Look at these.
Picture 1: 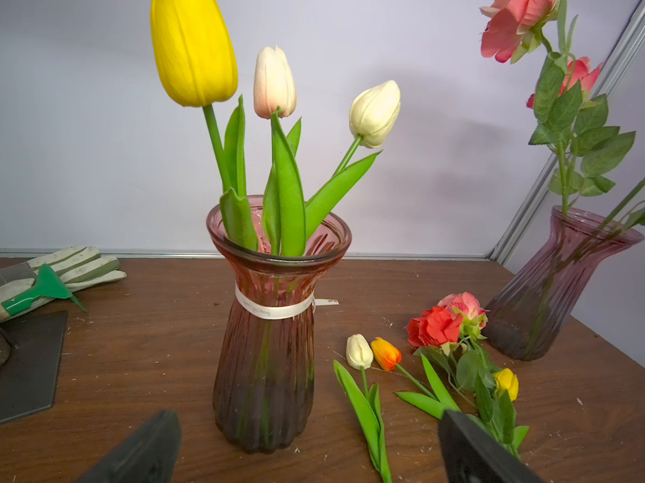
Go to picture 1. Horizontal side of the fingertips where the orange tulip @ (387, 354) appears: right
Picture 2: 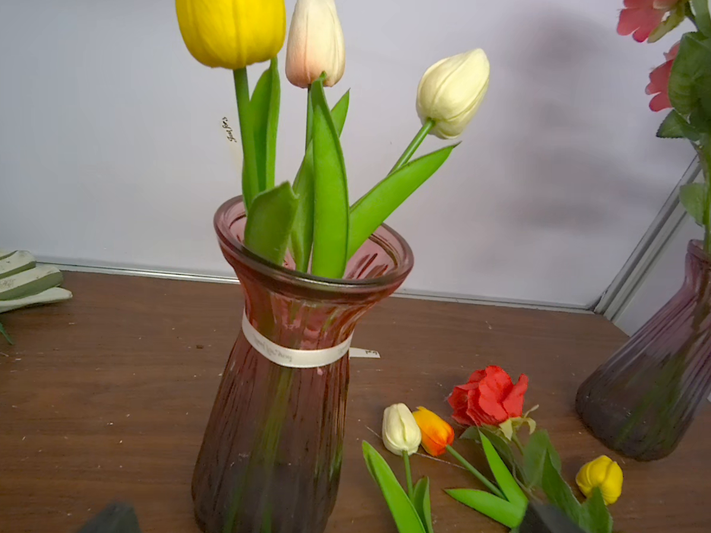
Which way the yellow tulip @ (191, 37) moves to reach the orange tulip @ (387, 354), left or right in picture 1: right.
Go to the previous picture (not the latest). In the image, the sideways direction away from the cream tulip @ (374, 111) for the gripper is left.
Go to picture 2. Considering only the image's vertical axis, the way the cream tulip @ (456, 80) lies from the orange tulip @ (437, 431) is up.
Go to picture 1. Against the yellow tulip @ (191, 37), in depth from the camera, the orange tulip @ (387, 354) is farther.
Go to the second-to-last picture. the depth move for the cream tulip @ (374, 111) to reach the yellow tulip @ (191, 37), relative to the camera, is closer
